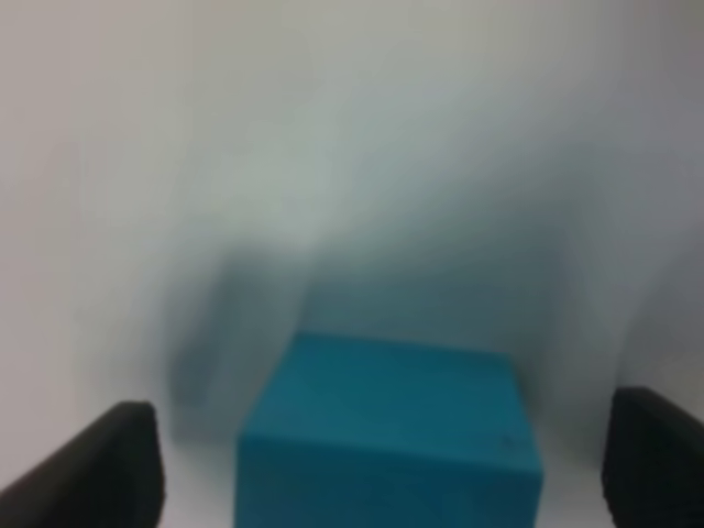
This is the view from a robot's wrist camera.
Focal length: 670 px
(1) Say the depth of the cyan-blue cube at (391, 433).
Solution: The cyan-blue cube at (391, 433) sits about 90 millimeters away.
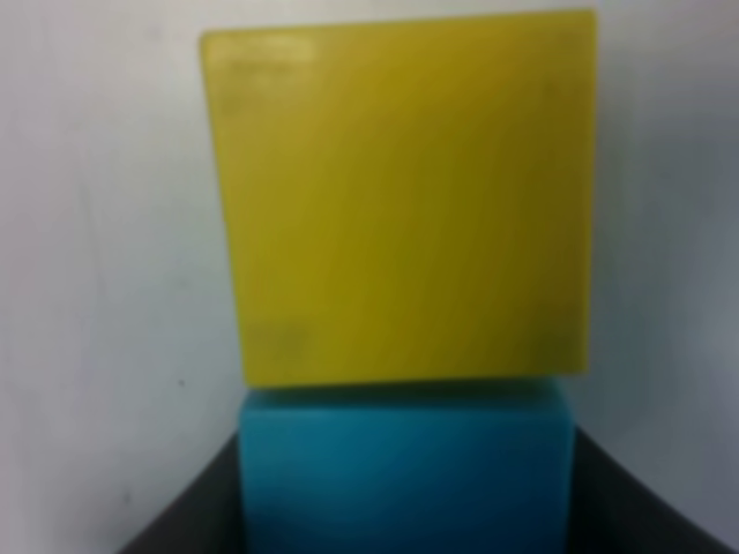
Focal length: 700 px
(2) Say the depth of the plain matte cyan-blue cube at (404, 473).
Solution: The plain matte cyan-blue cube at (404, 473) sits about 91 millimeters away.
